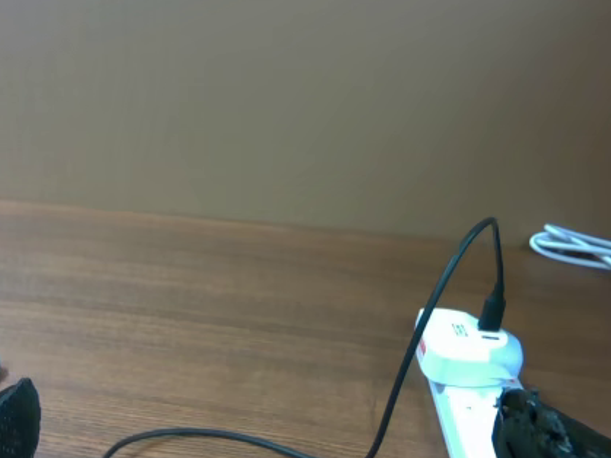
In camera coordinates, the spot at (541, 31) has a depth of 55.5 cm.
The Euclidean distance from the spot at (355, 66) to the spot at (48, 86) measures 38.1 cm.
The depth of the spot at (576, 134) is 60.5 cm.
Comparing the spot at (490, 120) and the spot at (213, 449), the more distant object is the spot at (490, 120).
